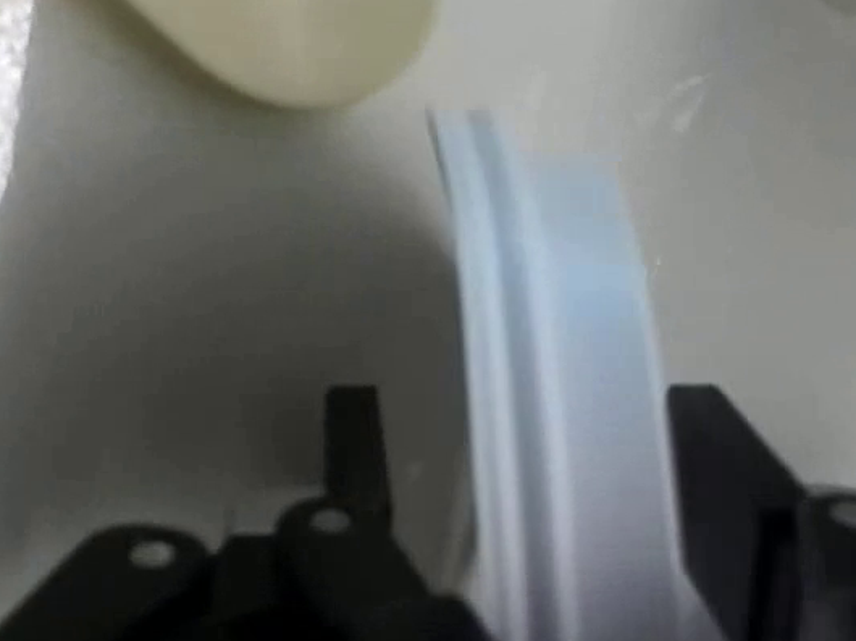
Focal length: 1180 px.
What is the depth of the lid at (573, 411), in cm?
14.8
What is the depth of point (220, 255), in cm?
16.0
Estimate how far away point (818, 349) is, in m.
0.24
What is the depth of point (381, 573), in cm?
11.4
